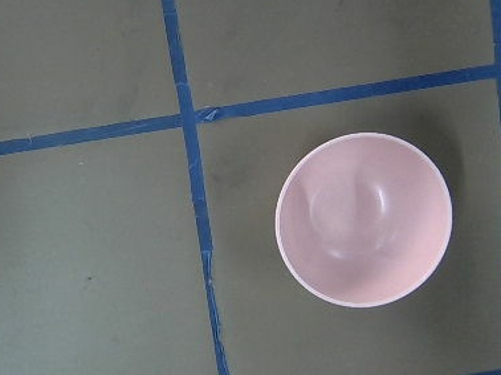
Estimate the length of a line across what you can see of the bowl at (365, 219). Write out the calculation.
True span ≈ 12.0 cm
Opposite edges: (300, 283), (427, 156)
Span in the image = √((427 − 300)² + (283 − 156)²) = 180 px
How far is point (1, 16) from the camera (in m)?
0.44
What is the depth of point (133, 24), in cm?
44.5
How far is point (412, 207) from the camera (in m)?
0.44
